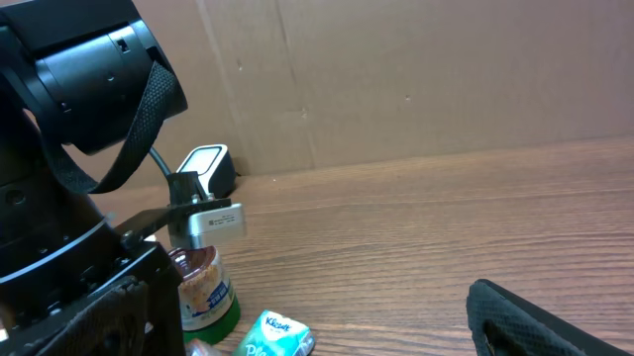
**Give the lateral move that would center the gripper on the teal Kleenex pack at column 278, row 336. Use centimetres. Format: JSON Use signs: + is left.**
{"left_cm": 3.1}

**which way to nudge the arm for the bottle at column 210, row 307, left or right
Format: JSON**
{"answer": "left"}

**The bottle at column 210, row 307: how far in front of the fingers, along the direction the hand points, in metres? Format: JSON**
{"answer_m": 0.153}

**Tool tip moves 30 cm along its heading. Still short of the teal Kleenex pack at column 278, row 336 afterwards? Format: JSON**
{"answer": false}

